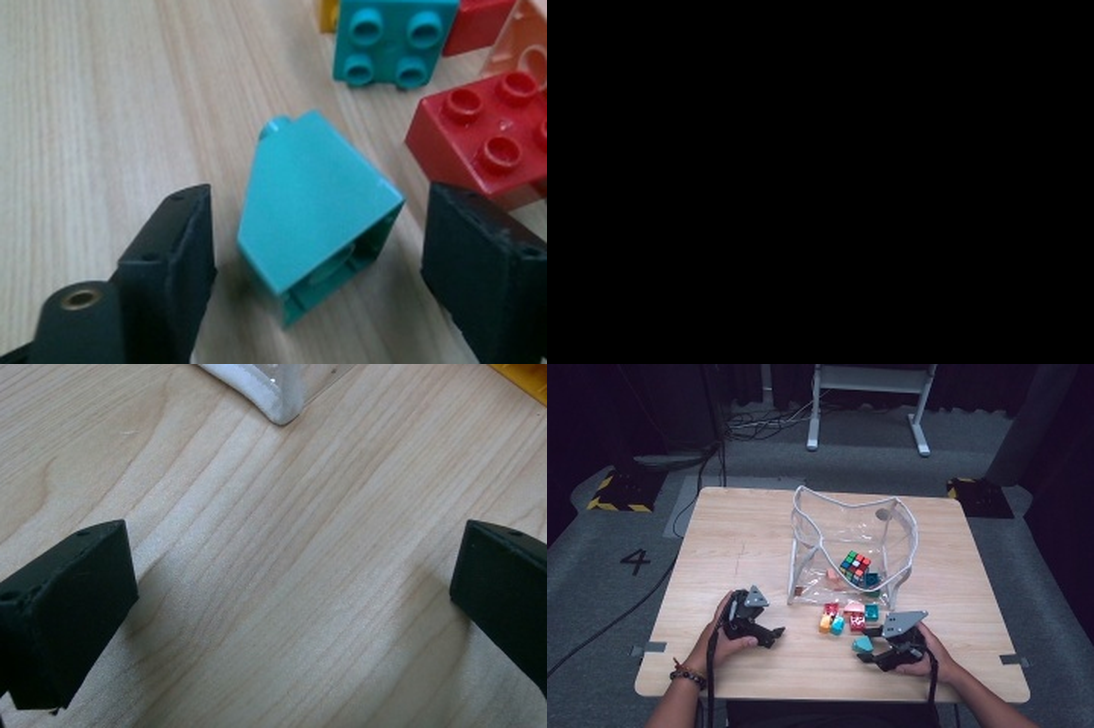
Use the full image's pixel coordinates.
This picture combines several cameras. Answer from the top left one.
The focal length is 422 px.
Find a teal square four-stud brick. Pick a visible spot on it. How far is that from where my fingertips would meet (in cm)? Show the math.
Where the fingertips would meet: pixel (319, 208), depth: about 11.2 cm
Teal square four-stud brick: pixel (393, 18), depth: about 11.5 cm
Forward = object depth - fingertip depth = 11.5 - 11.2 = 0.3 cm
Right of the fingertips: about 2.1 cm
Down from the fingertips: about -5.2 cm
Total distance = sqrt(forward^2 + right^2 + down^2) = sqrt(0.3^2 + 2.1^2 + (-5.2)^2) = 5.6 cm
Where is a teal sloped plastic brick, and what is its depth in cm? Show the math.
Location: (315, 209)
Opposite edges: (242, 253), (365, 157)
Size in the image = sqrt((365 - 242)^2 + (253 - 157)^2) = 156 px
Physical size: about 3.1 cm
Distance from the camera = focal length * physical size / size in the image = 422 * 3.1 / 156 = 8.4 cm
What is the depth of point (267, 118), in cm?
13.1
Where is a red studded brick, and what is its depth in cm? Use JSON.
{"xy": [497, 152], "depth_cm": 10.2}
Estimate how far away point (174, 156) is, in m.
0.12
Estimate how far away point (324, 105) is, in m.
0.13
